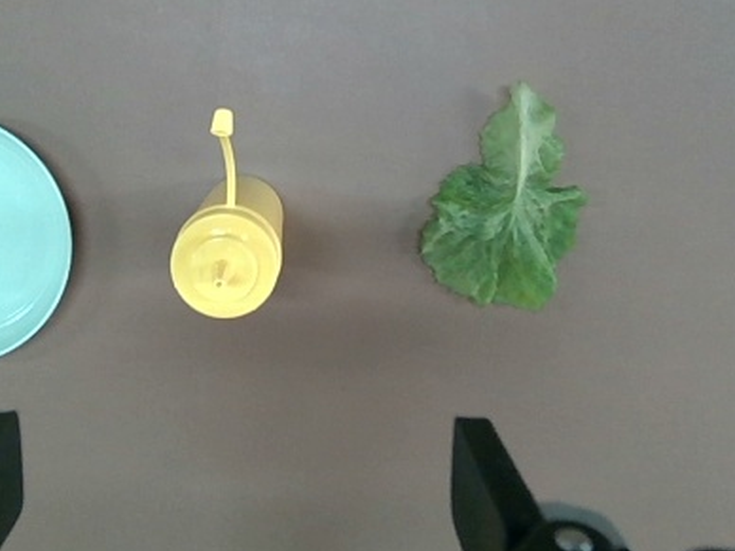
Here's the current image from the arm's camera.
- How far in front of the end effector tip, along its axis, is the limp green lettuce leaf located at (501, 228), in centimeters? No need to be exact. Reply in plain English.
- It's 39 cm.
- Relative to the gripper, how far over to the left or right is the limp green lettuce leaf located at (501, 228), in centimeters? No need to be exact. Reply in plain English.
- Just about 17 cm right.
